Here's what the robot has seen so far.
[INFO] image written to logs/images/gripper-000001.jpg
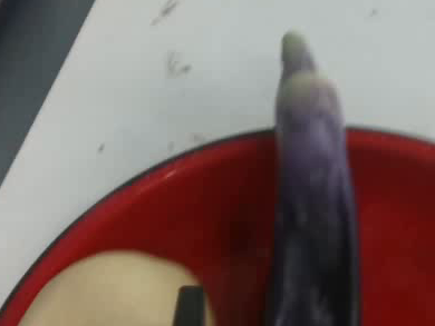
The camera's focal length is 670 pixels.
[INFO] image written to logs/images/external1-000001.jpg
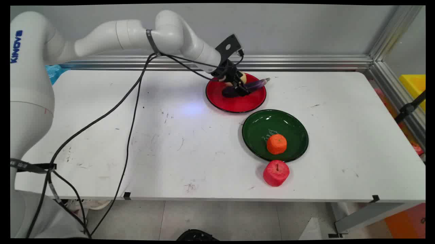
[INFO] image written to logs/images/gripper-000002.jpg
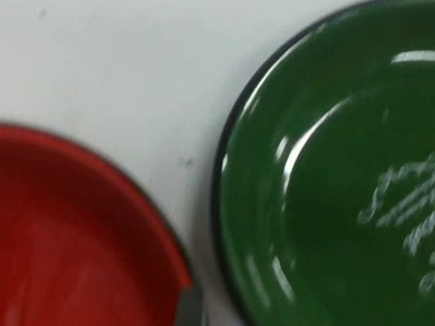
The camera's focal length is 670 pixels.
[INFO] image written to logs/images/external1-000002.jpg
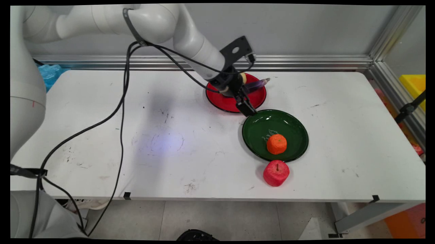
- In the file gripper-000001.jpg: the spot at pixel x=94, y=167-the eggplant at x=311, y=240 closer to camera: the eggplant at x=311, y=240
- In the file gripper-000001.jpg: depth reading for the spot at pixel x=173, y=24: 13.4 in
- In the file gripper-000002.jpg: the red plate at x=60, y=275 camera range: 13.1 in
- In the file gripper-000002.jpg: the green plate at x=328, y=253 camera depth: 12.8 in
